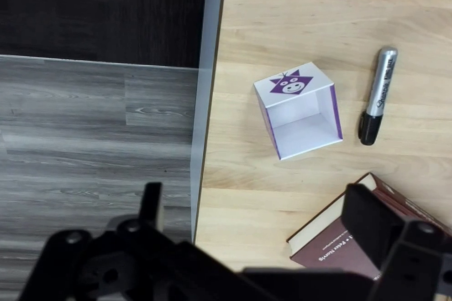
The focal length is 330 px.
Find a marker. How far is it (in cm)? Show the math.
Location: (378, 96)
Edge pixels: (363, 144), (390, 46)
Apparent span = sqrt((390 - 363)^2 + (144 - 46)^2) = 102 px
Physical span: about 14.1 cm
Depth = focal length * physical span / apparent span = 330 * 14.1 / 102 = 45.6 cm
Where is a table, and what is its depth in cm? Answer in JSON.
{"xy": [235, 219], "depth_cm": 60.0}
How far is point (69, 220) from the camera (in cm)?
181.4
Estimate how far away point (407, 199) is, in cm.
57.4
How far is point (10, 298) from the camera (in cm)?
220.5
